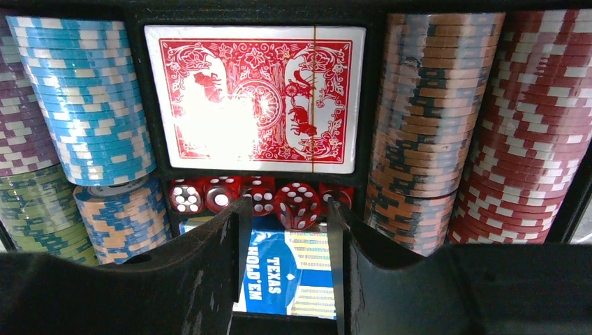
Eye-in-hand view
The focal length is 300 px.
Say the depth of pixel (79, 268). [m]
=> Approximately 0.039 meters
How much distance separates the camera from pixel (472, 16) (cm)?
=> Approximately 9.4 centimeters
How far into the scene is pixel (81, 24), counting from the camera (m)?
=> Approximately 0.108 meters
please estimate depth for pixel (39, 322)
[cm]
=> Approximately 3.3 centimeters
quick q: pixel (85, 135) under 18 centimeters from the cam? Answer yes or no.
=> Yes
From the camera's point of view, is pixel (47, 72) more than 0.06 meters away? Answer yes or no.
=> Yes
